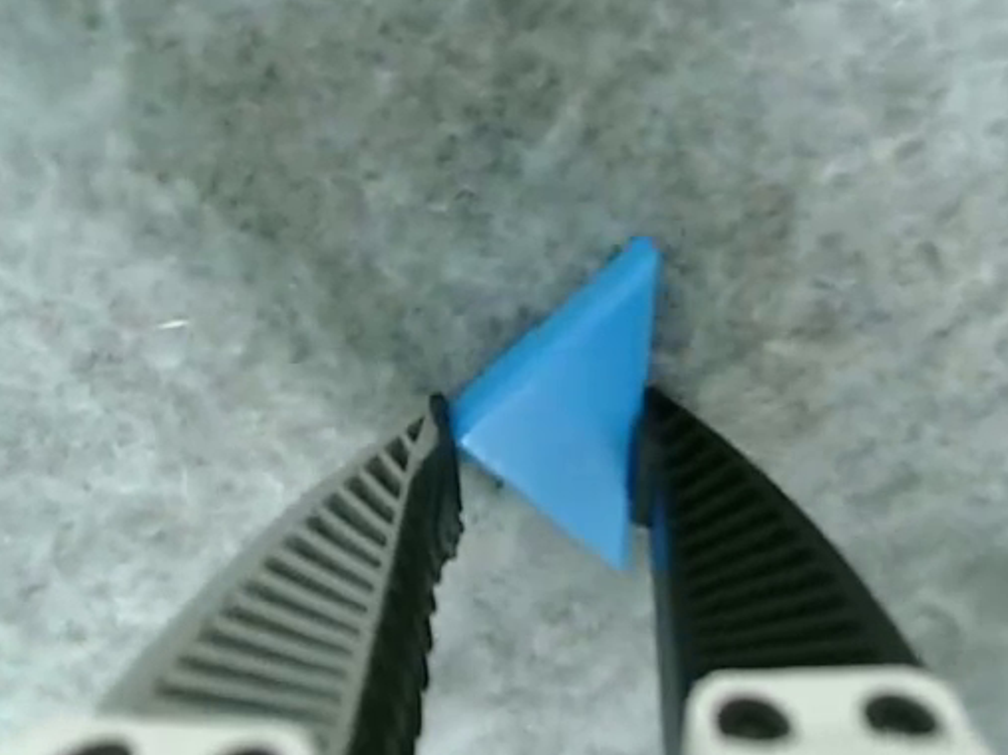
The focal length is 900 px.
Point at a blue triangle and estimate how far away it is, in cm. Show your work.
Position in the image: (565, 388)
Edges: (468, 385), (642, 404)
Apparent size = sqrt((642 - 468)^2 + (404 - 385)^2) = 175 px
Physical size ≈ 2.3 cm
Distance from the camera = focal length * physical size / apparent size = 900 * 2.3 / 175 = 11.8 cm
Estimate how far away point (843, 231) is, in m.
0.12
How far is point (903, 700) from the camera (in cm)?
7.5
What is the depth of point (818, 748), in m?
0.07
